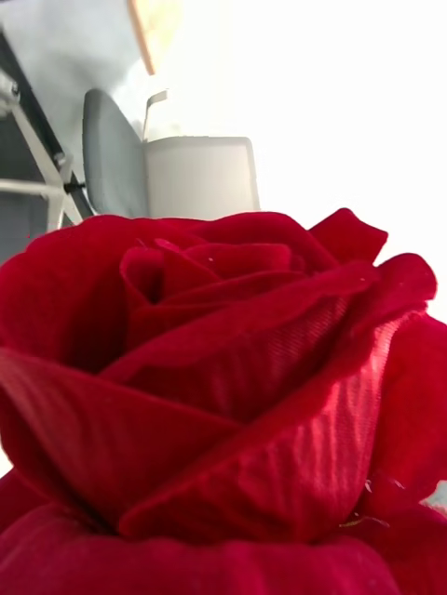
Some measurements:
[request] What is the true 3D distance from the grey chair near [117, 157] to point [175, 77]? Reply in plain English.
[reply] It's about 0.49m.
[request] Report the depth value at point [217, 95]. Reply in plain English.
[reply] 1.56m.
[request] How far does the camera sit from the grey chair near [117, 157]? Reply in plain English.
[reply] Its depth is about 1.33m.
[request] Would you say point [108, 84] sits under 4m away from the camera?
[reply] yep
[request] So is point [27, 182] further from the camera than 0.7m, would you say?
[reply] yep
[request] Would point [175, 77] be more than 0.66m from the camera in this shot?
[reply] yep
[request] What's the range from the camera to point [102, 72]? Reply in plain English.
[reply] I'd estimate 1.52m.
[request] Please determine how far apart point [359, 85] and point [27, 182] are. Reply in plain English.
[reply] It comes to 1.37m.
